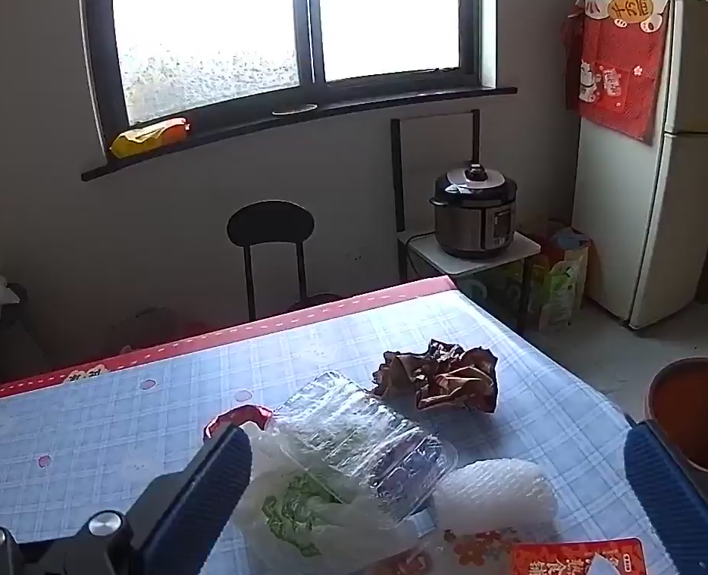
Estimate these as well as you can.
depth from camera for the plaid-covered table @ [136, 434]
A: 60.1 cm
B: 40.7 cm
A
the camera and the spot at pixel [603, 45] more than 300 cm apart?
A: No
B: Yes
A
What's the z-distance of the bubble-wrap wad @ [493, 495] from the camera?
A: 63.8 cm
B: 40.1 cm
B
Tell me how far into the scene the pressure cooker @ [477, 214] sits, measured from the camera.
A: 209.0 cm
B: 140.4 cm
B
